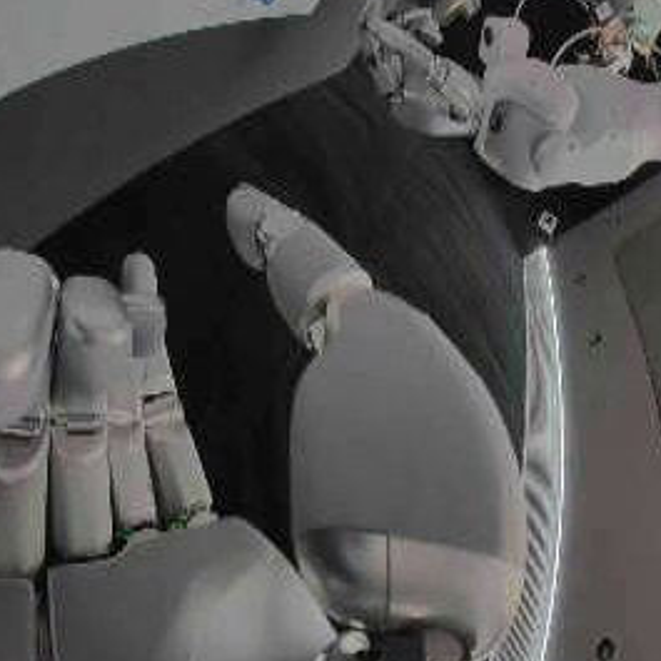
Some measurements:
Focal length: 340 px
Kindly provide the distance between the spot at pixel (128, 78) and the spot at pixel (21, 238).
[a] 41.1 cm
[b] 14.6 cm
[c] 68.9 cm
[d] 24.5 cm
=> b
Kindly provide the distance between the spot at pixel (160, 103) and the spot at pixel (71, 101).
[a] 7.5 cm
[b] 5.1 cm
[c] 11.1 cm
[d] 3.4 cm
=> c
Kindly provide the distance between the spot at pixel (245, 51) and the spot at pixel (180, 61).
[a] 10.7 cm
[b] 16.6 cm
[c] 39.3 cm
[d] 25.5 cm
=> a
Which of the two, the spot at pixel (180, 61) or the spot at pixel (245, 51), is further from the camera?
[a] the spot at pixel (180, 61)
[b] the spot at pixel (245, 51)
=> b
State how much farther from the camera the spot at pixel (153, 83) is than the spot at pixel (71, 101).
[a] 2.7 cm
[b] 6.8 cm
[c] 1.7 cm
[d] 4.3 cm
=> b
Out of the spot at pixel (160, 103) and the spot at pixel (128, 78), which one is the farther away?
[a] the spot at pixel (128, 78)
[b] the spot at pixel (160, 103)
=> b
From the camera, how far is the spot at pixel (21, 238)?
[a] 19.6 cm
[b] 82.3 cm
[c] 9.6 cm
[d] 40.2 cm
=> a
